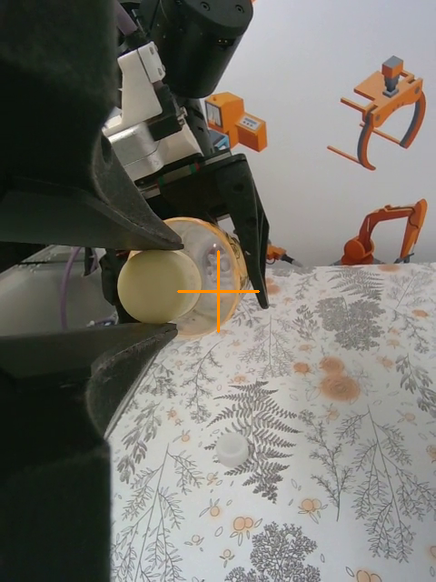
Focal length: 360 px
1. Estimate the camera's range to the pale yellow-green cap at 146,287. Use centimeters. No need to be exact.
14 cm.
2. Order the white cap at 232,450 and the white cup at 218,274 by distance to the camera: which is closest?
The white cup.
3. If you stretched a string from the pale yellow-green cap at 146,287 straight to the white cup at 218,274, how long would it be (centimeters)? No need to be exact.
4 cm.
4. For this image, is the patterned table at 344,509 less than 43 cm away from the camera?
Yes.
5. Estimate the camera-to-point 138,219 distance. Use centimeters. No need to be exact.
10 cm.
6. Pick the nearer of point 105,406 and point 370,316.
Point 105,406.
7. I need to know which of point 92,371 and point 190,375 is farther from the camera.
Point 190,375.
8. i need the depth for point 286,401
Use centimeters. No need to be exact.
41 cm.
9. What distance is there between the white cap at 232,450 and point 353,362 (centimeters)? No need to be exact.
20 cm.
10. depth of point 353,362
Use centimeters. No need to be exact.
46 cm.
